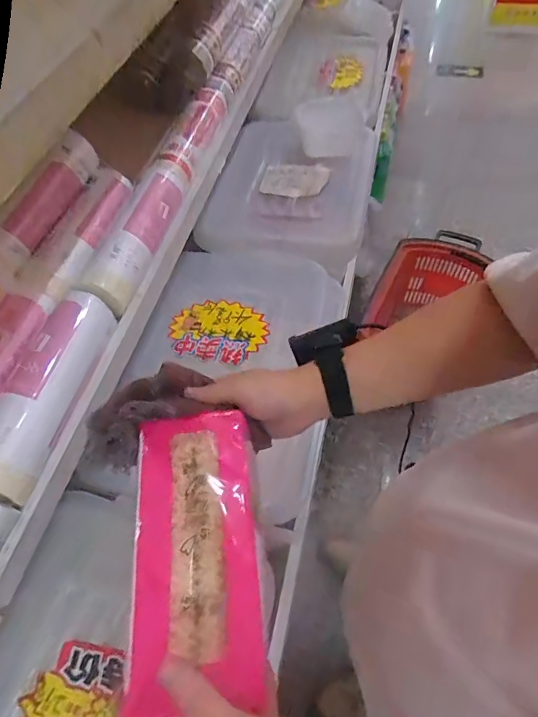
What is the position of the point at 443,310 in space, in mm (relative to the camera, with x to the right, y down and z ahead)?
(160, -44, 391)

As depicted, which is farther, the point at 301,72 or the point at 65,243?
the point at 301,72

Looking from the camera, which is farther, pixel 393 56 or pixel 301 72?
pixel 393 56

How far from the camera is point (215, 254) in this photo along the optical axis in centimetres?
79.6

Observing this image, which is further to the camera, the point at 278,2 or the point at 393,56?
the point at 393,56

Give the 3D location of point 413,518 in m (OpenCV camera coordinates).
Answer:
(0.107, 0.119, 0.316)

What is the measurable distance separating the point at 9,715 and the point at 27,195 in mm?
600

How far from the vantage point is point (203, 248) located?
0.790m

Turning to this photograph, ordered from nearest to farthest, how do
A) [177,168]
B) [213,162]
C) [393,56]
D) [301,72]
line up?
[177,168]
[213,162]
[301,72]
[393,56]

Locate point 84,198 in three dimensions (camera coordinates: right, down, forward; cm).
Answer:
(-26.0, -22.5, 60.1)

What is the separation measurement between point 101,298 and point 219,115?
43.2 centimetres

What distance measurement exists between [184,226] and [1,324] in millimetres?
297

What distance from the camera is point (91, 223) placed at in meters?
0.586

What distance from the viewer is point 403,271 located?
1.550 metres

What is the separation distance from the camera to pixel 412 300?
5.328 feet

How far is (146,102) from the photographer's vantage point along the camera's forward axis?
30.78 inches

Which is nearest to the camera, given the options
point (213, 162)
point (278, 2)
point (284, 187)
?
point (213, 162)

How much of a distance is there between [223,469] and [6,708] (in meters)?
0.401

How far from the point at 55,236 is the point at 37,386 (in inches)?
8.83

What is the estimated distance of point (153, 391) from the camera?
1.234 ft

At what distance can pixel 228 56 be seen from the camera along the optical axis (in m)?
0.789

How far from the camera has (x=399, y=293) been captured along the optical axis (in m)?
1.621

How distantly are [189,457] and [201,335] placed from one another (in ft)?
1.060
